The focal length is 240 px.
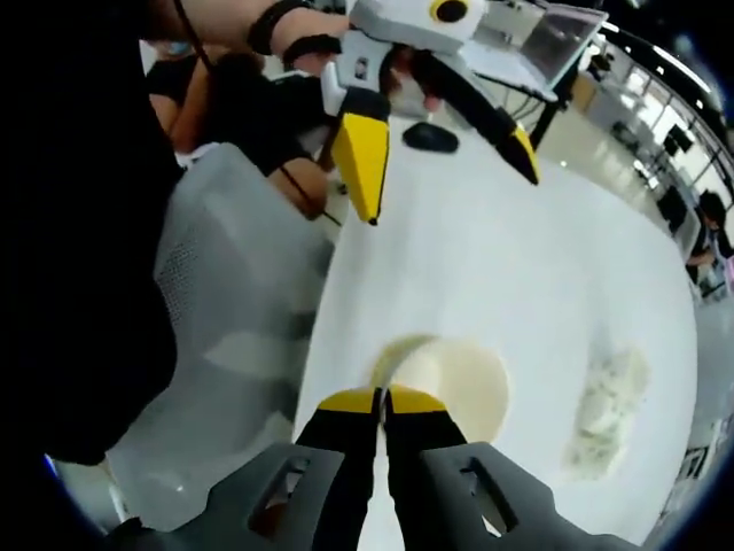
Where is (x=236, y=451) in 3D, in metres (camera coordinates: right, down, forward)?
(-0.167, 0.202, 0.195)

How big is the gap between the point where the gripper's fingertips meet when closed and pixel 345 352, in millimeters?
125

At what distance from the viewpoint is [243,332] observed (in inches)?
8.39

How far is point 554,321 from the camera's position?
0.259 m

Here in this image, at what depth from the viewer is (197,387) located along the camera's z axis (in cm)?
16.6

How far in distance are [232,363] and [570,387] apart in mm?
404

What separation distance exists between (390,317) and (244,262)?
0.524 feet

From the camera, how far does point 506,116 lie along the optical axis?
0.144 metres

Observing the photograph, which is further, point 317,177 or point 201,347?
point 317,177

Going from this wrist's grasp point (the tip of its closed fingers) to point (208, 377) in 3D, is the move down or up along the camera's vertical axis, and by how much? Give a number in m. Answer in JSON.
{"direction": "down", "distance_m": 0.038}

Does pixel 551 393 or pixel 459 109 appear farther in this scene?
pixel 551 393

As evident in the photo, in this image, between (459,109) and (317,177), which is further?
(317,177)

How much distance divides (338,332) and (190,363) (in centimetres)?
15.7

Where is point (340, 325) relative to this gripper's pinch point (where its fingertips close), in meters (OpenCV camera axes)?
(-0.053, -0.007, 0.126)

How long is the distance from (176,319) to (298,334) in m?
0.149

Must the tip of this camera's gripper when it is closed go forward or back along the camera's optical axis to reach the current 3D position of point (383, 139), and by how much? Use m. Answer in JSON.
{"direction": "back", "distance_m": 0.024}

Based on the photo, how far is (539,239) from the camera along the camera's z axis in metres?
0.309

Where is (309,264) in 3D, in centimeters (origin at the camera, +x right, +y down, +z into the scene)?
(-8.4, -1.8, 28.3)

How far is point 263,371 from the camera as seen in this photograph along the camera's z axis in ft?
0.770

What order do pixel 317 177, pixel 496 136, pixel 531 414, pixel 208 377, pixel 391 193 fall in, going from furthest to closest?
1. pixel 317 177
2. pixel 391 193
3. pixel 531 414
4. pixel 208 377
5. pixel 496 136

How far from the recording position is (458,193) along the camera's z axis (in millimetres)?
333

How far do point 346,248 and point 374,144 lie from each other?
7.63 inches

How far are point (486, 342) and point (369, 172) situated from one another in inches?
8.93

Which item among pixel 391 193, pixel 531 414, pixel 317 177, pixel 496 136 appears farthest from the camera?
pixel 317 177

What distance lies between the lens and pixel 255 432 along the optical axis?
0.220m

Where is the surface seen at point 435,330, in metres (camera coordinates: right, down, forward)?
(0.060, 0.054, 0.254)

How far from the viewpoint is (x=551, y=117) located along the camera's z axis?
1.277 feet
